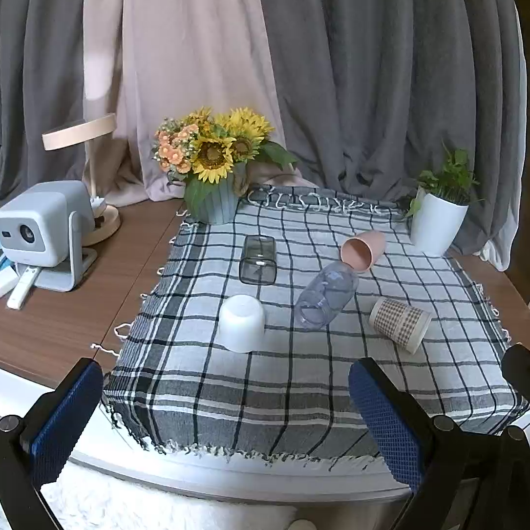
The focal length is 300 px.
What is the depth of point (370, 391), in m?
0.089
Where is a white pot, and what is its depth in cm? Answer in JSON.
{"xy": [436, 222], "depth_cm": 56.3}
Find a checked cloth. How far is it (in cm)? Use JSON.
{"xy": [179, 392], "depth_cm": 37.2}
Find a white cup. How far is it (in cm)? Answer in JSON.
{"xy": [241, 317], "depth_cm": 39.8}
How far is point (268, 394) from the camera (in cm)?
36.8
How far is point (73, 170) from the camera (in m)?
0.842
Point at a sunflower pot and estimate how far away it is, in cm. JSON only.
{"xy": [217, 208], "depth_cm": 69.0}
